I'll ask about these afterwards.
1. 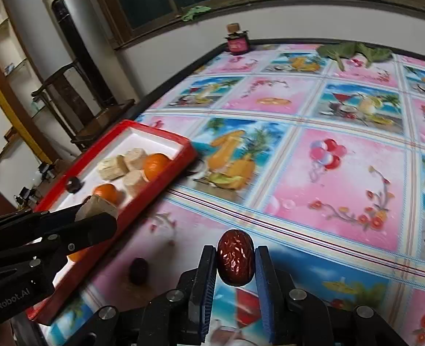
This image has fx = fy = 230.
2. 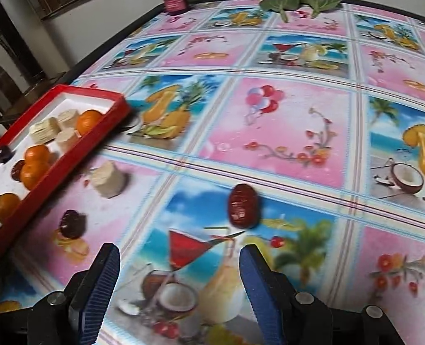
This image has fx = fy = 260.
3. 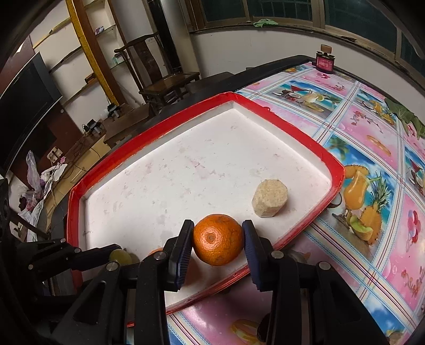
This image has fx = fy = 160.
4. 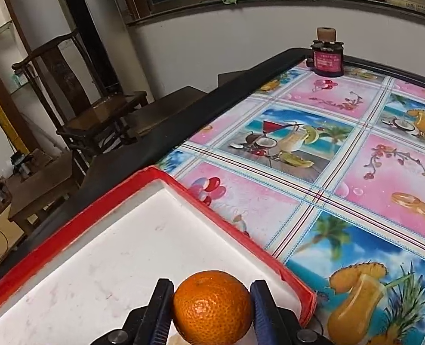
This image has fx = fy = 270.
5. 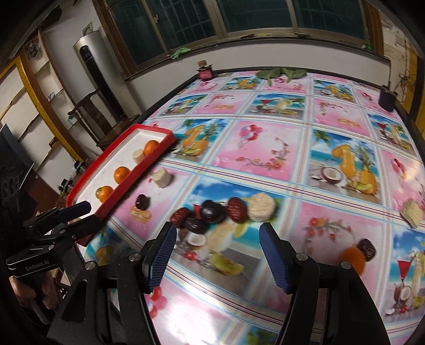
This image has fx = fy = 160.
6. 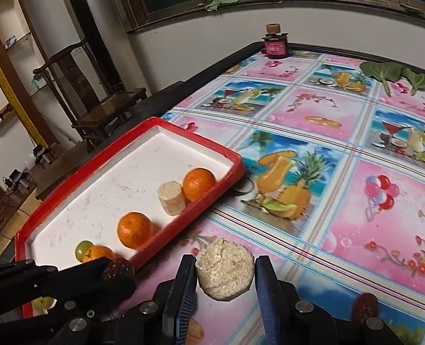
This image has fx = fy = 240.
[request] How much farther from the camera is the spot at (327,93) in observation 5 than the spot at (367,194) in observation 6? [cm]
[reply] 11 cm
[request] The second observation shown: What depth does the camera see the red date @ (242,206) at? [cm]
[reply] ~16 cm
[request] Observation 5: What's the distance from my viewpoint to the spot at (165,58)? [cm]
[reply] ~130 cm
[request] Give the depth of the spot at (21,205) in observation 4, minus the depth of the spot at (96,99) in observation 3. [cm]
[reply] -35 cm
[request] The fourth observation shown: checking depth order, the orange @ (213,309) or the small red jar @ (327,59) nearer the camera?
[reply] the orange
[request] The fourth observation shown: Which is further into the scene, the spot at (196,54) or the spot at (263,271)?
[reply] the spot at (196,54)
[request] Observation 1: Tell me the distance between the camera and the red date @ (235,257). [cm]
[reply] ~11 cm
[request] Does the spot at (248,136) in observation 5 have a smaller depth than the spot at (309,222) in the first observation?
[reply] no
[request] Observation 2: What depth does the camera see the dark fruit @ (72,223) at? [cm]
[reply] ~19 cm
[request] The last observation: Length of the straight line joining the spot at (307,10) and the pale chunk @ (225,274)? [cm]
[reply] ~135 cm
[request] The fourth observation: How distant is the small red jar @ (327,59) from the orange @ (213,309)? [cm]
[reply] ~45 cm
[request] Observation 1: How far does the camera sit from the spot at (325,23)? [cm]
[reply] ~90 cm
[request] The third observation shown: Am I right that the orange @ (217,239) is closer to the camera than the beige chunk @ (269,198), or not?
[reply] yes
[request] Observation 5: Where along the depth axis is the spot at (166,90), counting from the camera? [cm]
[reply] ~160 cm
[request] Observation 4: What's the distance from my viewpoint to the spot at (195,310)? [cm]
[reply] ~9 cm
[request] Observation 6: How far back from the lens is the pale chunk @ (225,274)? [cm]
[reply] ~10 cm
